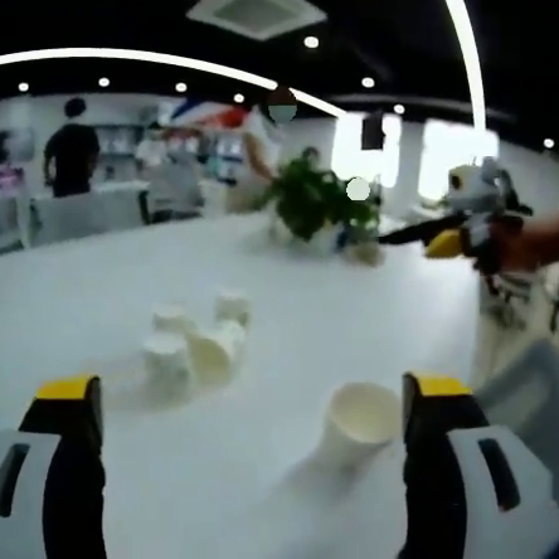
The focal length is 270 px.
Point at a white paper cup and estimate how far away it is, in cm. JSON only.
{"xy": [364, 413], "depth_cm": 20.5}
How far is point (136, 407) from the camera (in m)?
0.283
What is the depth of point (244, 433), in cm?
26.6
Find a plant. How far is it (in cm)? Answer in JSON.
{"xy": [311, 197], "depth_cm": 75.3}
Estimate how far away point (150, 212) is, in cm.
275.1
